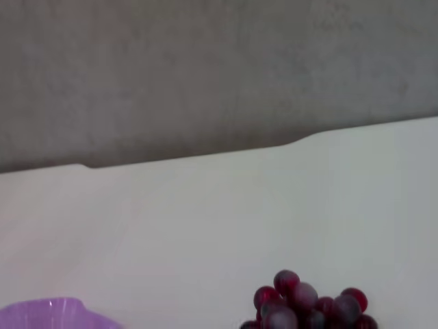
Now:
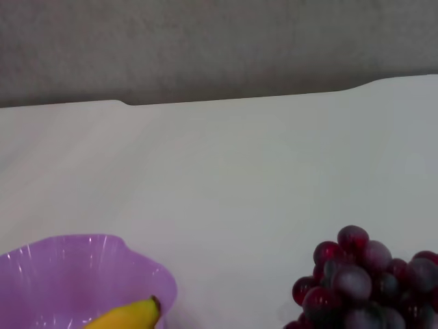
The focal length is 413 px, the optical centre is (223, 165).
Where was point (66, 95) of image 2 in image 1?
[28, 162]
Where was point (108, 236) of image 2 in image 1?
[67, 299]
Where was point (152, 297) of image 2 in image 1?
out of view
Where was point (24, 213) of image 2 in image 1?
out of view
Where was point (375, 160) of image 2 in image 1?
[313, 208]
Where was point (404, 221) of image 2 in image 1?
[338, 261]
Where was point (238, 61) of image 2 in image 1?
[191, 123]
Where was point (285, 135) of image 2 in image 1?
[235, 189]
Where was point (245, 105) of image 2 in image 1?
[199, 162]
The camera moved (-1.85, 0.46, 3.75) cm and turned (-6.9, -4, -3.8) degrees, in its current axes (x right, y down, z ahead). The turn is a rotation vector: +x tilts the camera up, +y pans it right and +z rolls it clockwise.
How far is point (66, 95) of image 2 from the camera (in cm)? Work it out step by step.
In image 1: (28, 162)
Lens distortion: small
Corrected for the turn = (28, 162) rotated by (6.9, 4, 3.8) degrees = (63, 101)
Shift in y = 101 - 95 = 6 px, too small to triangulate
Depth ~ 73.7 cm
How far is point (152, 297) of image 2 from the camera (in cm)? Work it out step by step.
In image 1: out of view, so can't triangulate
Depth ~ 26.7 cm
